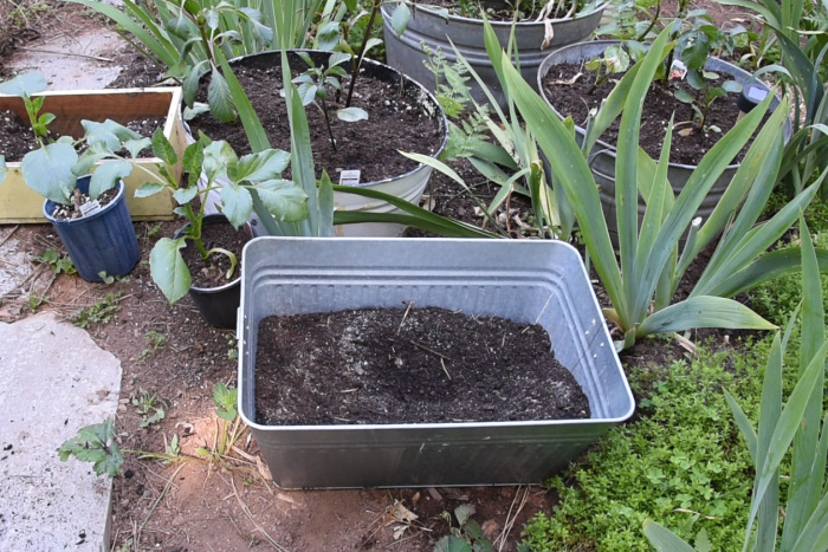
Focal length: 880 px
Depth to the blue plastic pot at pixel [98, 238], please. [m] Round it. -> About 1.4 m
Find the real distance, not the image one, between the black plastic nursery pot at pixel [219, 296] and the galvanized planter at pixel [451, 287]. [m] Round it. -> About 0.4 m
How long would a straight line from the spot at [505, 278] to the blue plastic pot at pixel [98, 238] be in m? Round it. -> About 0.6 m
